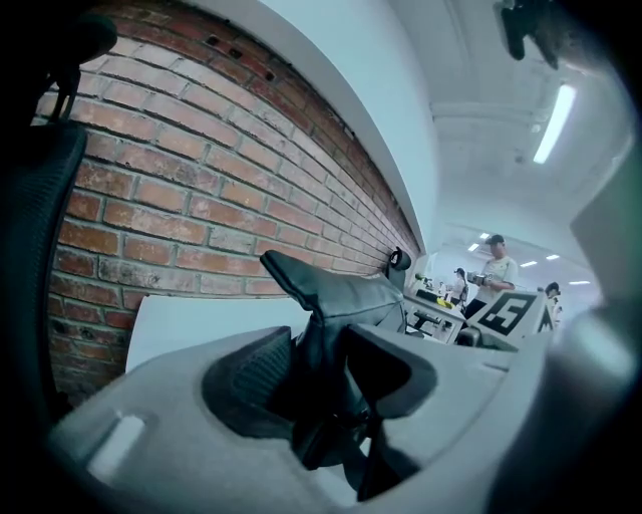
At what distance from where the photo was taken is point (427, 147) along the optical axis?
37.73 inches

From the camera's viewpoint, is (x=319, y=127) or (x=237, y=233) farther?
(x=319, y=127)

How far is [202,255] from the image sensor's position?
30.0cm

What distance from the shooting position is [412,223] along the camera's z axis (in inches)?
48.70

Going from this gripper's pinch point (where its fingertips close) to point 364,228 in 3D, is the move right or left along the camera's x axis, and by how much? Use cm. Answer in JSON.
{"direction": "right", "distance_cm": 22.9}

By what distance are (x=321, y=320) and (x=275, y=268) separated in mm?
46

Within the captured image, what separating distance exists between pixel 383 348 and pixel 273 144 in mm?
470

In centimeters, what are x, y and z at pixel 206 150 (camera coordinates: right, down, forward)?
(-24.7, -22.7, 24.3)

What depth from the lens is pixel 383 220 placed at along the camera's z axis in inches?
37.20

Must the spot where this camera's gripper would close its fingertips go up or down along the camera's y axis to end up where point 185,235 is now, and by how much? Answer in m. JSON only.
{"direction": "up", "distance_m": 0.095}

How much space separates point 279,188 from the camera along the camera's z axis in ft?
1.307

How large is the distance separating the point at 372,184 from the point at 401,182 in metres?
0.158

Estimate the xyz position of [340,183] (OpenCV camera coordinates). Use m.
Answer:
(0.081, -0.284, 0.567)

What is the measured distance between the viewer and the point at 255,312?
42.3 centimetres

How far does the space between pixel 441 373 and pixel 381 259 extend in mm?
1133

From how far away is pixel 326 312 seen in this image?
0.310ft

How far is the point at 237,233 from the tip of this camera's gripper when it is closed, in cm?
34.0

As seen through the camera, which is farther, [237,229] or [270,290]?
[270,290]

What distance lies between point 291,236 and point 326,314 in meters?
0.402

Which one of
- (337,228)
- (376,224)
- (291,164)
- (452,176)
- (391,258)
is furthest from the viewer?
(452,176)

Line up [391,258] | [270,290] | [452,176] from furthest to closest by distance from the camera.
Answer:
[452,176], [391,258], [270,290]

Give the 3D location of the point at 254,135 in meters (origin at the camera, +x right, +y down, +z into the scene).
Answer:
(-0.165, -0.299, 0.303)

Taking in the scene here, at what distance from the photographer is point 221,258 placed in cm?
33.5

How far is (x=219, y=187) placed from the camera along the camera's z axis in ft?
0.952

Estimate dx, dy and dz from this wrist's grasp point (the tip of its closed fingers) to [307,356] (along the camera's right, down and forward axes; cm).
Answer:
(-1.7, 1.5, -2.1)

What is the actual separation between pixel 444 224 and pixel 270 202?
122.55 inches

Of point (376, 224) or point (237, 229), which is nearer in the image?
point (237, 229)
